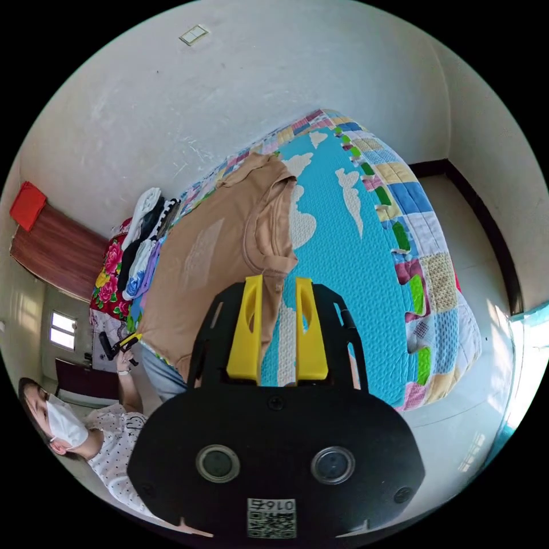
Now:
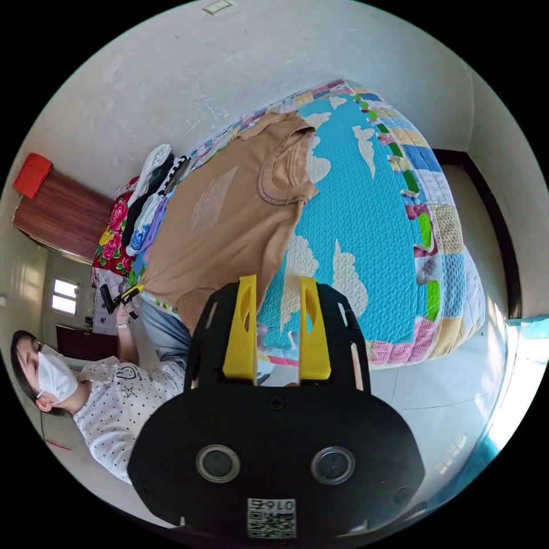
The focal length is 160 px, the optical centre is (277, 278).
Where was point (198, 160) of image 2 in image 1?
[188, 204]
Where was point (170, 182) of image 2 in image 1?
[161, 226]
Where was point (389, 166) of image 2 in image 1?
[377, 219]
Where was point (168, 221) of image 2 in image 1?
[161, 269]
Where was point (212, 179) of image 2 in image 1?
[200, 230]
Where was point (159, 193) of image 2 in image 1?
[152, 239]
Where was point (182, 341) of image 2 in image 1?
[184, 386]
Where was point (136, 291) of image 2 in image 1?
[135, 339]
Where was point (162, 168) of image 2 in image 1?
[152, 213]
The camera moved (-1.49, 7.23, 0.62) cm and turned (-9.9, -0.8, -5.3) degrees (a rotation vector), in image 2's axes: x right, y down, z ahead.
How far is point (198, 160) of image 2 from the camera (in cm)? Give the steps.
In image 1: (188, 204)
Lens distortion: too large to triangulate
Estimated depth ≈ 78.3 cm
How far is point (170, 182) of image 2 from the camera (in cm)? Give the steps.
In image 1: (161, 226)
Lens distortion: too large to triangulate
Estimated depth ≈ 79.9 cm
